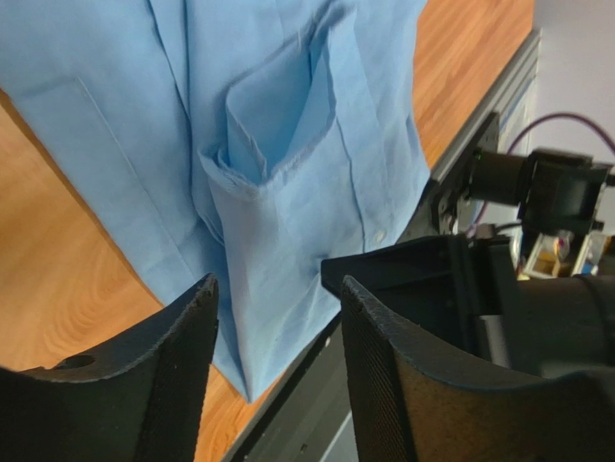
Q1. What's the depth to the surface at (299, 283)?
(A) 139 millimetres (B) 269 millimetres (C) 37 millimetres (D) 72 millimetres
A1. B

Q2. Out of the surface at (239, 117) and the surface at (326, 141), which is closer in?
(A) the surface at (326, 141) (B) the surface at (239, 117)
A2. B

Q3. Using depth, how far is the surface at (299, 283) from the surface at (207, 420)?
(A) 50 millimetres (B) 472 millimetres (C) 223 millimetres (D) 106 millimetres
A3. D

